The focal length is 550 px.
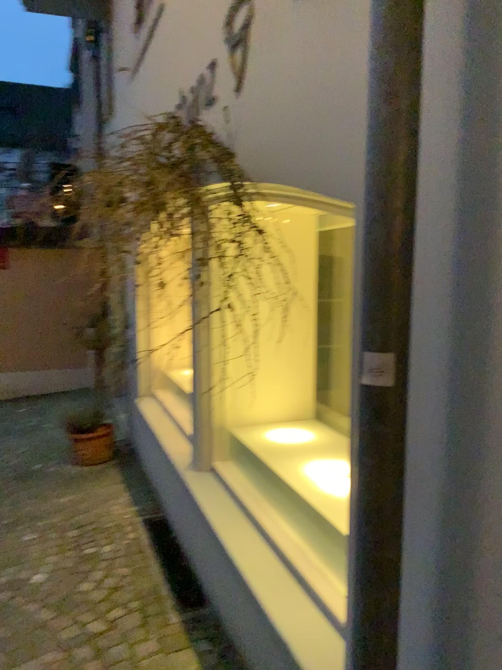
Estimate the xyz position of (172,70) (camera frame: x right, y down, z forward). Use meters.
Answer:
(-0.41, -1.38, 2.97)

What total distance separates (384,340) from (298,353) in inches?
75.6

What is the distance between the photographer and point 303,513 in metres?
1.96

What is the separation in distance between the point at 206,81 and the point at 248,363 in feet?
4.18

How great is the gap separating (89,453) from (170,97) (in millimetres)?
2837

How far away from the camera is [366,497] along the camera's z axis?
2.86ft

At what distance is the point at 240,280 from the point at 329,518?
88 centimetres

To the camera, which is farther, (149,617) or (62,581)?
(62,581)

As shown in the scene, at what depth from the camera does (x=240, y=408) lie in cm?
278

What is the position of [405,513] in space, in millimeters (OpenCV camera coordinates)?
(266, 317, 950)

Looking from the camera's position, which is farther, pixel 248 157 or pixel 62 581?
pixel 62 581

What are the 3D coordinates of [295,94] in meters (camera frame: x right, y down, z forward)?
(0.12, -0.62, 1.48)

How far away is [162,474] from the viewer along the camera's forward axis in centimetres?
321

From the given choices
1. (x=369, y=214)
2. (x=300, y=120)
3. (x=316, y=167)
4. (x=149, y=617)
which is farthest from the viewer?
(x=149, y=617)

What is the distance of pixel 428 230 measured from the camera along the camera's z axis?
0.88 m

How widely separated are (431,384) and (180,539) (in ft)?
7.84

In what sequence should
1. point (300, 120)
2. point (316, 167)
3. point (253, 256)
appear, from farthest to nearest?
point (253, 256) > point (300, 120) > point (316, 167)

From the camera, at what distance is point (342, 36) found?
3.94 feet

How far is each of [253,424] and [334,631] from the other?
1.40 metres

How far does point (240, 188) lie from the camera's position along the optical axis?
5.94ft

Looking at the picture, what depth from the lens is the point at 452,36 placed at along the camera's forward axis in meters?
0.86

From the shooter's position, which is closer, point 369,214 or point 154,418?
point 369,214

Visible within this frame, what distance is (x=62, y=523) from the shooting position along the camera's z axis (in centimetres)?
338
